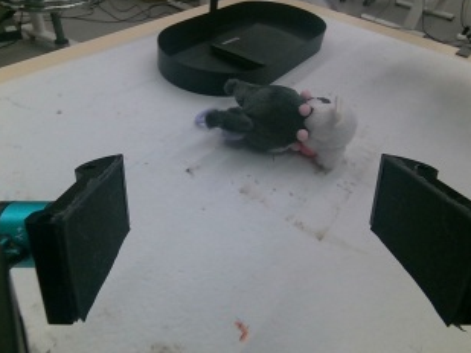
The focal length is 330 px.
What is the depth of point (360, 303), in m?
0.213
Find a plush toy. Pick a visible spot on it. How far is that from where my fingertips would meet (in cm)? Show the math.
Where the fingertips would meet: pixel (249, 192), depth ~ 11.4 cm
Plush toy: pixel (282, 120), depth ~ 28.8 cm
Forward = object depth - fingertip depth = 28.8 - 11.4 = 17.4 cm
Right of the fingertips ~ 4.4 cm
Down from the fingertips ~ -5.1 cm
Straight-line distance = sqrt(forward**2 + right**2 + down**2) = sqrt(17.4**2 + 4.4**2 + (-5.1)**2) = 18.7 cm
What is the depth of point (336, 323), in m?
0.202
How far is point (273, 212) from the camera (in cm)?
26.3
